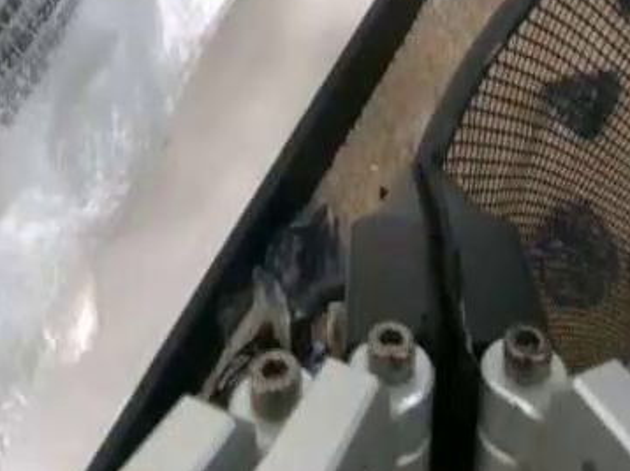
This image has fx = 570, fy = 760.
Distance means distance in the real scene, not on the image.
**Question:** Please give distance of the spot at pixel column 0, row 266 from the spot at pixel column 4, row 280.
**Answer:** 0.008 metres

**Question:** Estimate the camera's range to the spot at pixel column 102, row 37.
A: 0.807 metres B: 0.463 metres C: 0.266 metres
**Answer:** C

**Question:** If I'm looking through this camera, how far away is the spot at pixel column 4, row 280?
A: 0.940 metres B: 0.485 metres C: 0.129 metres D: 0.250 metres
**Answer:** D

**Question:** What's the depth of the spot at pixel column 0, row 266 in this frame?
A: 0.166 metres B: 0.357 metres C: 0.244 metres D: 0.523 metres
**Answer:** C

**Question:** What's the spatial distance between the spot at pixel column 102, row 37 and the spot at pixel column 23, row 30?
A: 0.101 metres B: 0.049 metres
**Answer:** B

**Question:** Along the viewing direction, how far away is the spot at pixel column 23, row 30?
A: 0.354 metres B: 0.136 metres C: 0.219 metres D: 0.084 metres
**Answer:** C

